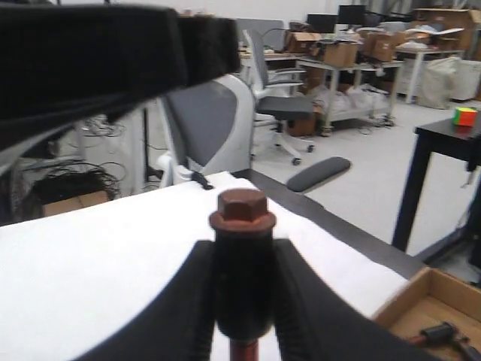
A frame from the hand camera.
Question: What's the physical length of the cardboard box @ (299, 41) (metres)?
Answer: 0.271 m

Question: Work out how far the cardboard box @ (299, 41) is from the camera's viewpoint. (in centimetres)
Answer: 370.3 cm

